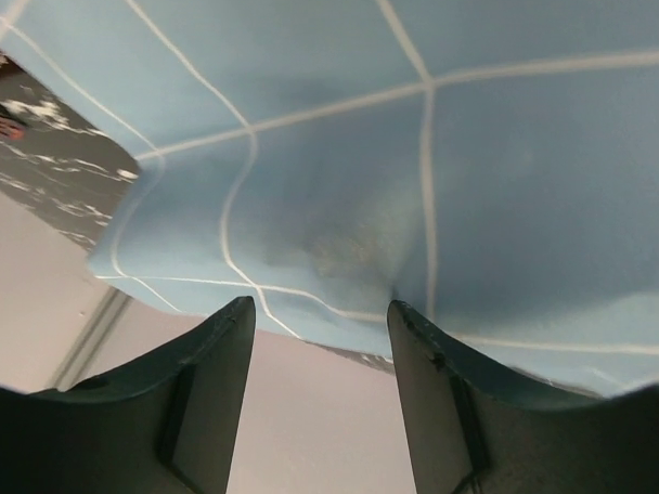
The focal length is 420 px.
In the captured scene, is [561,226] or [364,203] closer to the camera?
[561,226]

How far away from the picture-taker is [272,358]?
0.627 m

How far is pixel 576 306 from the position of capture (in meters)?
0.124

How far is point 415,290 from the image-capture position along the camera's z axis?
14.7cm

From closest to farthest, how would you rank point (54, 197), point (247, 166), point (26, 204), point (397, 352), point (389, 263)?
point (397, 352), point (389, 263), point (247, 166), point (54, 197), point (26, 204)

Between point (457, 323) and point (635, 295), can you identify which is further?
point (457, 323)

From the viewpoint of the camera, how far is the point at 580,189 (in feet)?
0.374

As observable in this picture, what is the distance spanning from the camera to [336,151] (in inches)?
5.95

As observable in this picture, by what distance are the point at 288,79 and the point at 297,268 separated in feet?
0.225

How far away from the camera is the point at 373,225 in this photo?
0.483 feet

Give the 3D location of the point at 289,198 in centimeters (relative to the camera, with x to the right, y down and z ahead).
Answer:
(-1.5, -1.9, 16.5)

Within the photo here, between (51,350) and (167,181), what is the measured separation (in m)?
0.582

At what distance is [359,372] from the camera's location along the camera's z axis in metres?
0.593

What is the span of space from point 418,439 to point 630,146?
0.089 m

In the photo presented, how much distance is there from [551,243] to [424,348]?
0.055 meters

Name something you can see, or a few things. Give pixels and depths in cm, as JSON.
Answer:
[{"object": "mat", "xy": [466, 180], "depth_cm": 12.6}]

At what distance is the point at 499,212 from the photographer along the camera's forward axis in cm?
12.5

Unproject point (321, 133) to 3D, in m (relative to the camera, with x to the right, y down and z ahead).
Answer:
(-0.003, -0.041, 0.155)
